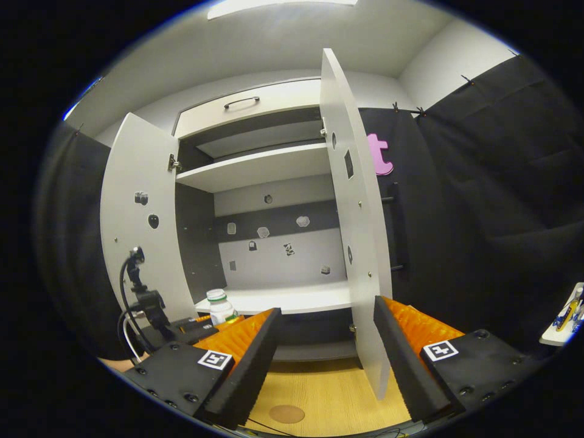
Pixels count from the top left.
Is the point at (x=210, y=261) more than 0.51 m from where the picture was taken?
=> yes
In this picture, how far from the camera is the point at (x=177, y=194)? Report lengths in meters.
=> 0.543 m
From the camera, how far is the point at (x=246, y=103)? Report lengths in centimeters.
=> 50.3 cm
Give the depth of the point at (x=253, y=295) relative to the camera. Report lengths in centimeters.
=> 64.8 cm
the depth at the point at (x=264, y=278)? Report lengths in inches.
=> 32.0 in
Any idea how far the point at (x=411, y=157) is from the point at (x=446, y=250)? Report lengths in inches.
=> 25.5 in
